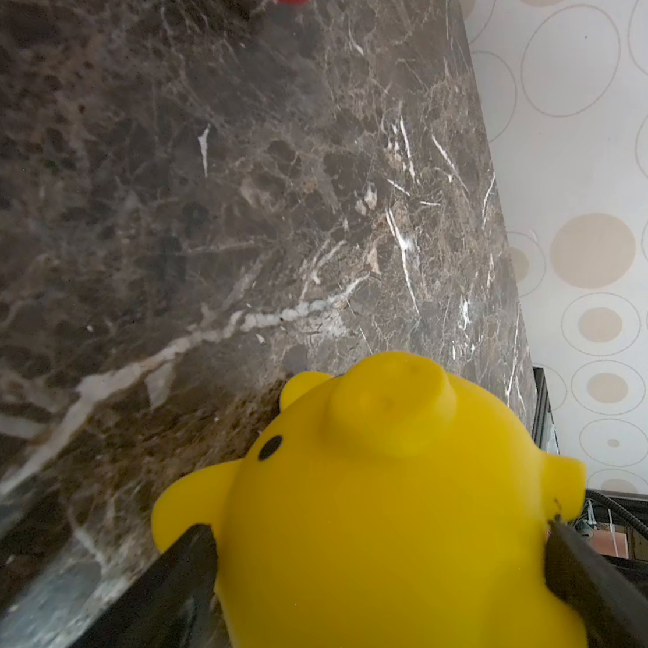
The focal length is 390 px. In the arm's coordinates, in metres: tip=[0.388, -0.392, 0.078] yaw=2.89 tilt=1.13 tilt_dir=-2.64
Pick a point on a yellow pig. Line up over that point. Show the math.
Yellow pig: at (400, 507)
Spot straight below the gripper: (378, 544)
Offset right in the picture: about -0.011 m (measured in the arm's xy plane; from this camera angle, the point appears right of the landing spot)
Offset up in the picture: about 0.012 m
Picture right, in the arm's axes = (cos(yaw), sin(yaw)) = (cos(2.89), sin(2.89)) = (-0.969, 0.249)
Picture up, in the arm's axes = (-sin(yaw), cos(yaw)) = (-0.249, -0.969)
Move = offset right * picture right + offset up * picture up = -0.011 * (-0.969, 0.249) + 0.012 * (-0.249, -0.969) = (0.008, -0.014) m
Goal = tip + move = (0.388, -0.392) + (0.008, -0.014) = (0.396, -0.406) m
Distance to move = sqrt(0.008^2 + (-0.014)^2) = 0.016 m
Already lined up (within 0.02 m)? 0.016 < 0.02, so yes
